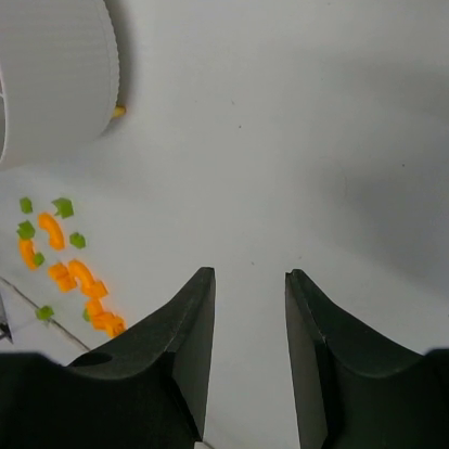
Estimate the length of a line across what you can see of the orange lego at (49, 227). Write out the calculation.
Real size ~ 4.2 cm
Endpoints: (42, 214), (62, 248)
Apparent size = sqrt((62 - 42)**2 + (248 - 214)**2) = 39 px
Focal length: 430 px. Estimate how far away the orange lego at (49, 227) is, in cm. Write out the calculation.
Depth = focal length * real size / apparent size = 430 * 4.2 / 39 = 46.3 cm
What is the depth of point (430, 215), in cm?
21.1
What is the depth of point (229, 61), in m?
0.25
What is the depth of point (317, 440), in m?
0.09
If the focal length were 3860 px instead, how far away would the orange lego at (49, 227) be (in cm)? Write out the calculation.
Depth = focal length * real size / apparent size = 3860 * 4.2 / 39 = 415.7 cm
